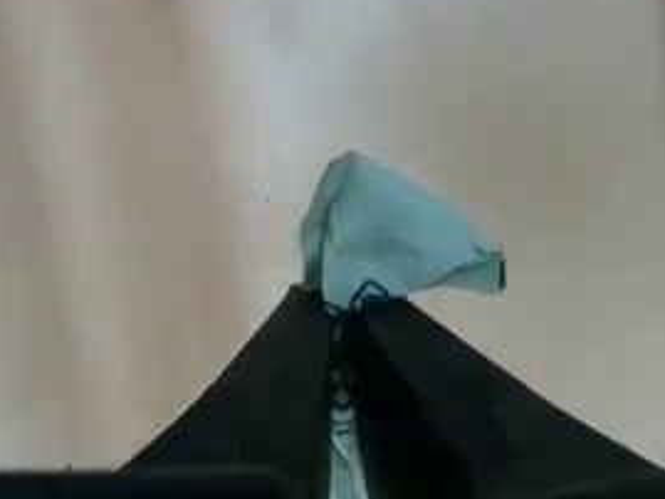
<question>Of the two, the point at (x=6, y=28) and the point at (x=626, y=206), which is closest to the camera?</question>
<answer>the point at (x=626, y=206)</answer>
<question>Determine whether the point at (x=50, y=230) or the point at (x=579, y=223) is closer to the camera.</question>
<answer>the point at (x=579, y=223)</answer>
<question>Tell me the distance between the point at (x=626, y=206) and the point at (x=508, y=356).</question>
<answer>about 4.0cm</answer>
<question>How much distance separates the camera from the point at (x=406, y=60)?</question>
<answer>about 16.0cm</answer>
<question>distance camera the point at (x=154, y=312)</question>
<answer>about 19.6cm</answer>
